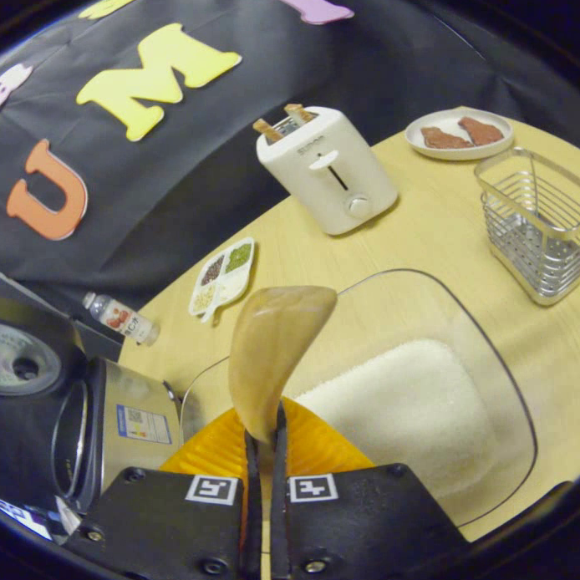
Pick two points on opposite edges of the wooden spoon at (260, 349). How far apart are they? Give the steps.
Real span: about 2.4 cm
Endpoints: (232, 337), (295, 365)
Span in pixels = sqrt((295 - 232)^2 + (365 - 337)^2) = 69 px
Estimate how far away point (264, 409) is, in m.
0.099
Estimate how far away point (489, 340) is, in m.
0.159
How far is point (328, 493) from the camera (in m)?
0.055
